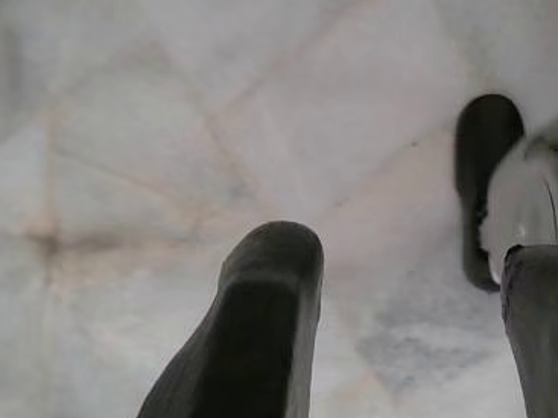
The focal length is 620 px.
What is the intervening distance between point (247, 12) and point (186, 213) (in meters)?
0.218

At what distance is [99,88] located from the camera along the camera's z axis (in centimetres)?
67.8

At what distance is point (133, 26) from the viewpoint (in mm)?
663

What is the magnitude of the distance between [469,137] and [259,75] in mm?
223

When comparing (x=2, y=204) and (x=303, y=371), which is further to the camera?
(x=2, y=204)

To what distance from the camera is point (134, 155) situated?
26.74 inches

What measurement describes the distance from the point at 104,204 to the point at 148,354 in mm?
171

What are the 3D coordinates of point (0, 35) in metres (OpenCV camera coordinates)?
(-0.291, -0.183, 0.692)

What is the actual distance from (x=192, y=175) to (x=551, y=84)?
38.0 cm

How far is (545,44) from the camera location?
58.4 centimetres

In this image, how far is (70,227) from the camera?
0.703 metres

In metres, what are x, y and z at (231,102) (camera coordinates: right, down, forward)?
(-0.047, -0.109, 0.652)

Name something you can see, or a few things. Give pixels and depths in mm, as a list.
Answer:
- pale marble floor [142, 61]: 666 mm

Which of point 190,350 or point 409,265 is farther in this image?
point 409,265

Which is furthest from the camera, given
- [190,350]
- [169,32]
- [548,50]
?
[169,32]

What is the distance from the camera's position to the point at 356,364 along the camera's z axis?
0.656 metres

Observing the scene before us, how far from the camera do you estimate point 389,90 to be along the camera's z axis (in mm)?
618

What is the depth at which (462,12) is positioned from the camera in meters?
0.596
